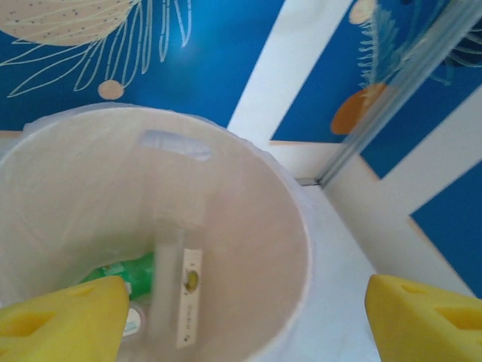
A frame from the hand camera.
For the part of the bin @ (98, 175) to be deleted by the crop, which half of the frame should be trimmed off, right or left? Left.
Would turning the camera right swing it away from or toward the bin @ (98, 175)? Away from.
